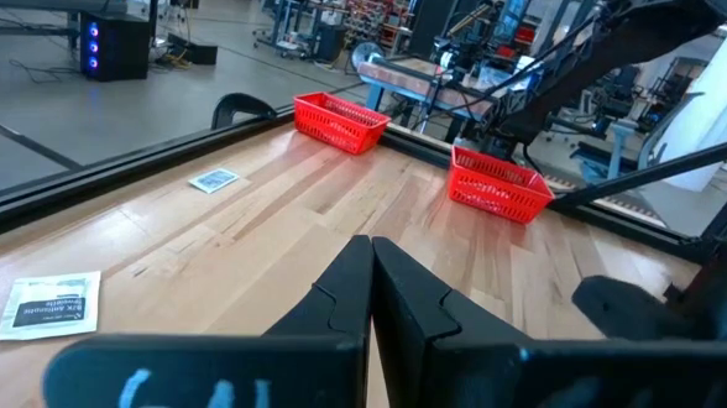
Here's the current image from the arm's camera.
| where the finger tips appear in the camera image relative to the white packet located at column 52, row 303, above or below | above |
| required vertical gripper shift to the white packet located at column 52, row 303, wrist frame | down 11.0 centimetres |
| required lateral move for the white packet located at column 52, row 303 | left |
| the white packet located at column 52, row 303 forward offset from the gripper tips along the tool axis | 12.9 centimetres |
